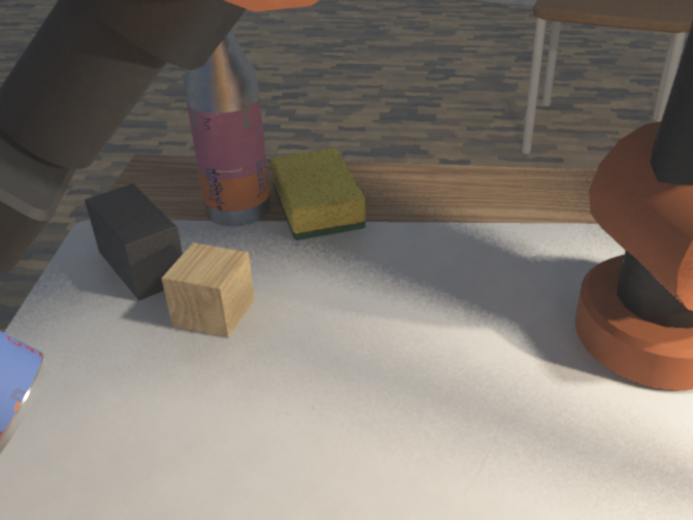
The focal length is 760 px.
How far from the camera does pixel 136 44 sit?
10.25 inches

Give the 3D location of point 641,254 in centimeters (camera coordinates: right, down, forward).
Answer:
(17.6, -0.3, 44.5)

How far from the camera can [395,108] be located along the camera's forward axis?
270.3 cm

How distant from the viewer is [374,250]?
24.00 inches

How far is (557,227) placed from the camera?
2.057 feet

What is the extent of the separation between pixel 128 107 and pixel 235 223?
35.1 cm

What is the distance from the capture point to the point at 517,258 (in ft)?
1.947

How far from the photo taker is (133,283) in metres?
0.559

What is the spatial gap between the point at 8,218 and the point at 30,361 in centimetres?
11.8

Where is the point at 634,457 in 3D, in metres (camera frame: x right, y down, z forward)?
(0.167, 0.114, 0.432)

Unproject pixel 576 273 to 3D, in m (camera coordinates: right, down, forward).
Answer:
(0.177, 0.011, 0.575)

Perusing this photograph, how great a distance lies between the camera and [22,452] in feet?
1.491

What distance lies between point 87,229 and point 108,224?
0.100m

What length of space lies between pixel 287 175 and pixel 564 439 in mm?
327

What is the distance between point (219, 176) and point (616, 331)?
0.329m

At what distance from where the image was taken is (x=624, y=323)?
1.554 feet

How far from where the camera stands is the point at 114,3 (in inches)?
9.95
